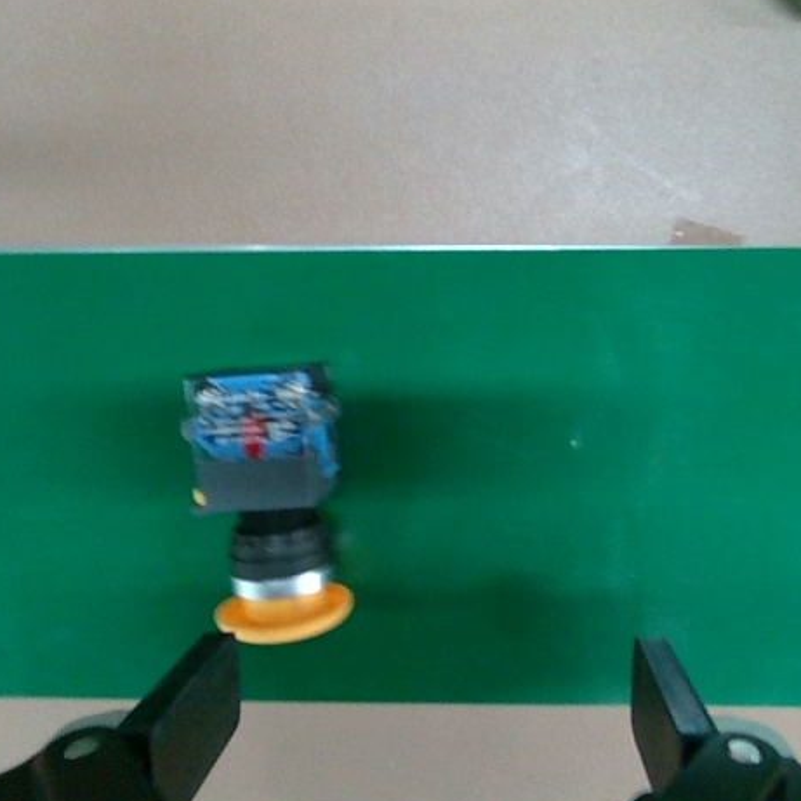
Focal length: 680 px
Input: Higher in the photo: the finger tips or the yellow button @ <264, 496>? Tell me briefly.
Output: In the photo, the yellow button @ <264, 496> appears higher than the finger tips.
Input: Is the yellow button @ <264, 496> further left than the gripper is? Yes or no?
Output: yes
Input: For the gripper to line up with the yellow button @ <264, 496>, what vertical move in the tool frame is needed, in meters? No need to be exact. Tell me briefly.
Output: 0.03 m up in the wrist view.
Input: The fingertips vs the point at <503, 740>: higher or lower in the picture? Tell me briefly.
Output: In the picture, the fingertips appear higher than the point at <503, 740>.
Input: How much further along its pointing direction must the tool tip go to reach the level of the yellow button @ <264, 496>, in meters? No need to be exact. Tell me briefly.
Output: 0.03 m in the pointing direction.
